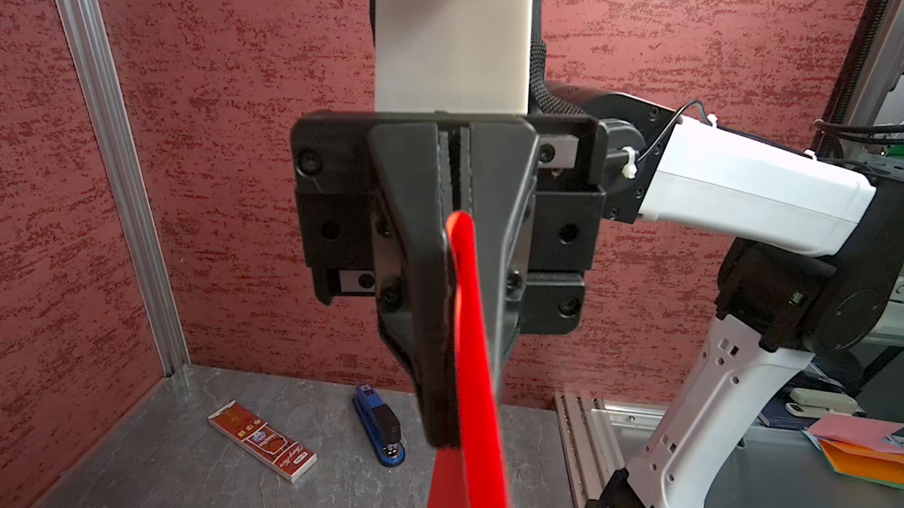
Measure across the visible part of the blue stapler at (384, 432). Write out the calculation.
True size: about 14.1 cm
Opposite edges: (364, 385), (398, 465)
Apparent size = sqrt((398 - 364)^2 + (465 - 385)^2) = 87 px
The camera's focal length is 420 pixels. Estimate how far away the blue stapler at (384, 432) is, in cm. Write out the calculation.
Depth = focal length * true size / apparent size = 420 * 14.1 / 87 = 68.1 cm
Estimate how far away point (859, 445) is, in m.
0.680
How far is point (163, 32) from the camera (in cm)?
59.1
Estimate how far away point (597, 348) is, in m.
0.739
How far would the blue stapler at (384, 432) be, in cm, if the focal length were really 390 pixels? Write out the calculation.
Depth = focal length * true size / apparent size = 390 * 14.1 / 87 = 63.2 cm
